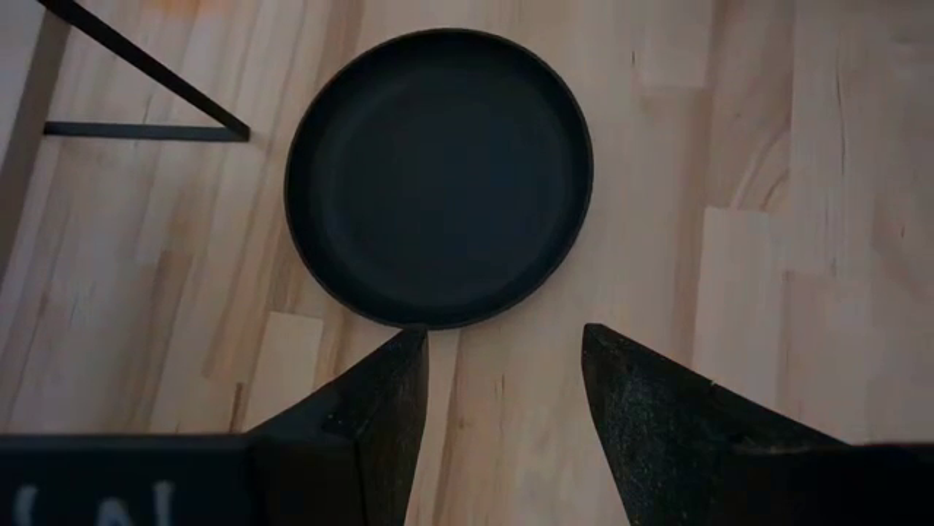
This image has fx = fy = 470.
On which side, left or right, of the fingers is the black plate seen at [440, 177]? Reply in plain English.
For alignment with the black plate seen at [440, 177], the direction of travel is left.

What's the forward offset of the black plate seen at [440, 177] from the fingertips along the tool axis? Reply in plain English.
Measured along the approach axis, the fingertips are short of the black plate seen at [440, 177] by 21.9 cm.

